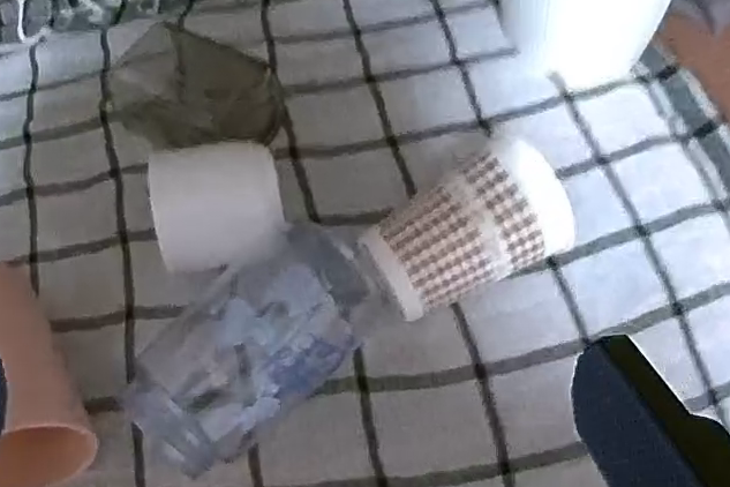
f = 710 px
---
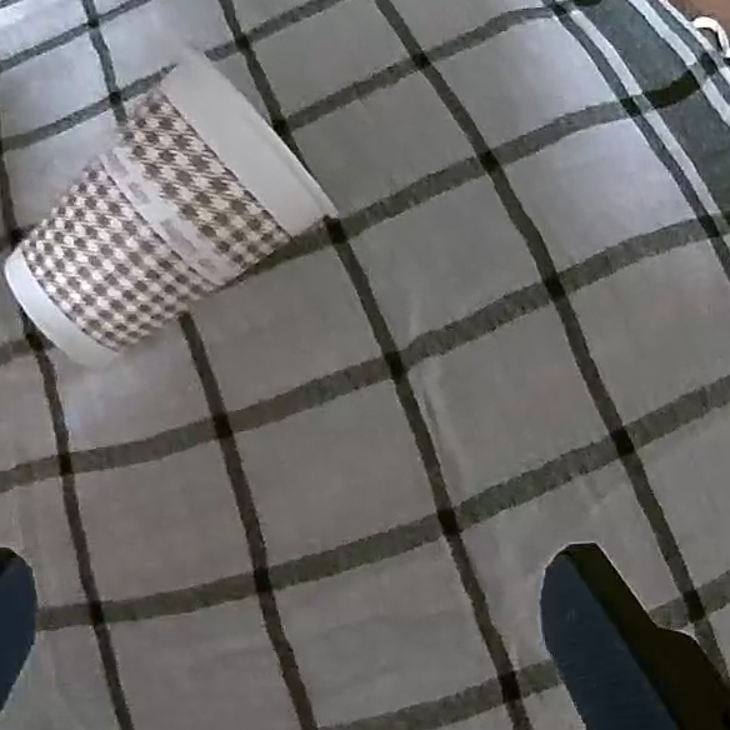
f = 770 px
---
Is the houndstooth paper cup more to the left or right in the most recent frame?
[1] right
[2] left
2
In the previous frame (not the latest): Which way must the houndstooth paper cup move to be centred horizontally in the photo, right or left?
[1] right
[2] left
2
